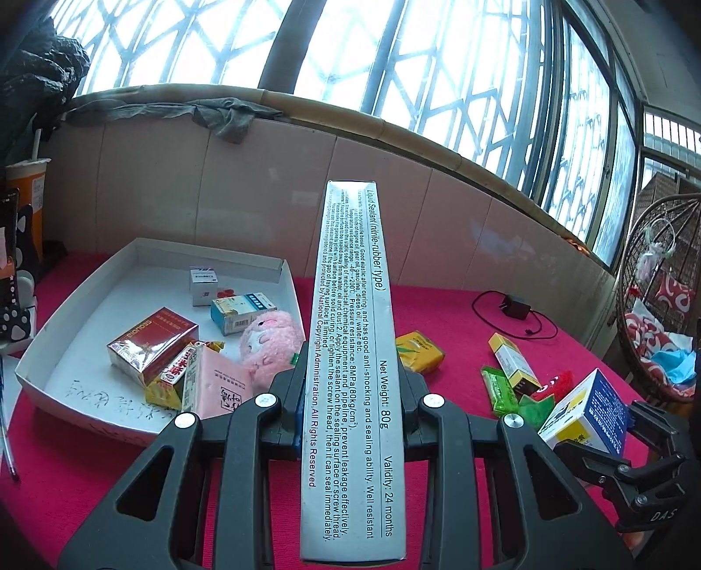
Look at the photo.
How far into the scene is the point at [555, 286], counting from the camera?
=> about 87.1 cm
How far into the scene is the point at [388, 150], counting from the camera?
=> about 42.6 cm
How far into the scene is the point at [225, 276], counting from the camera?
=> about 38.2 cm
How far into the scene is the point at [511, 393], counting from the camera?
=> about 27.9 cm
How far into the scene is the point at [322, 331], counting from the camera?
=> about 8.8 cm
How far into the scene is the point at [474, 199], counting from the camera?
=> about 53.4 cm
